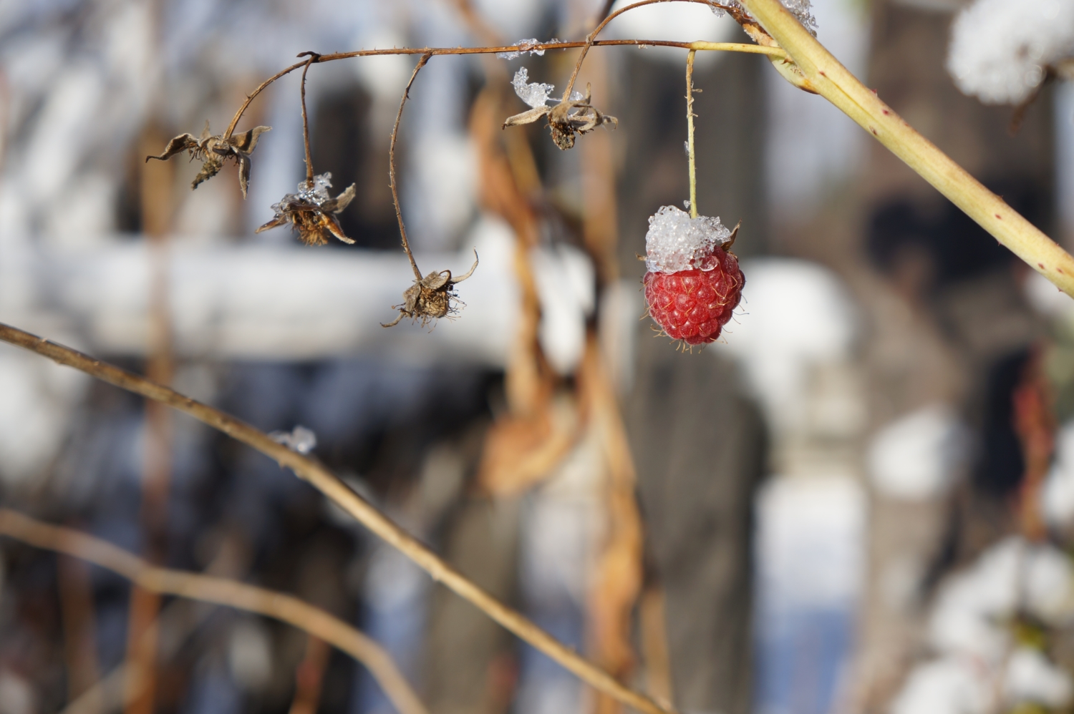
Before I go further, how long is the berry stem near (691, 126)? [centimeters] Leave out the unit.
2.5
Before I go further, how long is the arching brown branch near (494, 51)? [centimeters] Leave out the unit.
7.3
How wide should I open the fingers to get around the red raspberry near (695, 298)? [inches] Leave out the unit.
0.5
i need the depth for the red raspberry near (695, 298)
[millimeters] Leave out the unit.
178
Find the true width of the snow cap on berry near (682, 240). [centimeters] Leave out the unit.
1.4
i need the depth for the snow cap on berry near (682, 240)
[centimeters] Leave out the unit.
15.5
